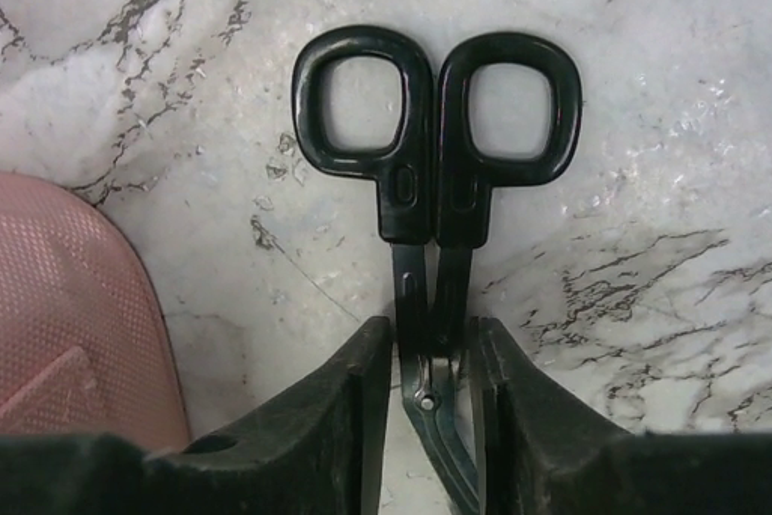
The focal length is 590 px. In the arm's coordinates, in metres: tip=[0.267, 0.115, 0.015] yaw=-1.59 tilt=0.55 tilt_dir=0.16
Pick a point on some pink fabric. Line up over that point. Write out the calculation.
Pink fabric: at (71, 350)
Going straight down, the gripper lands at: (430, 328)
Gap right in the picture ≈ -0.070 m
Gap up in the picture ≈ 0.008 m (measured in the arm's xy plane; from this camera angle, the point appears below the landing spot)
Picture right, in the arm's axes = (cos(yaw), sin(yaw)) = (cos(-1.59), sin(-1.59)) = (-0.019, -1.000)
Picture up, in the arm's axes = (-sin(yaw), cos(yaw)) = (1.000, -0.019)
Move = gap right × picture right + gap up × picture up = -0.070 × (-0.019, -1.000) + 0.008 × (1.000, -0.019) = (0.009, 0.070) m
Goal = tip + move = (0.267, 0.115) + (0.009, 0.070) = (0.276, 0.185) m
Distance to move = √(0.009² + 0.070²) = 0.071 m
Lined up before moving (within 0.02 m)? 0.071 ≥ 0.02, so no
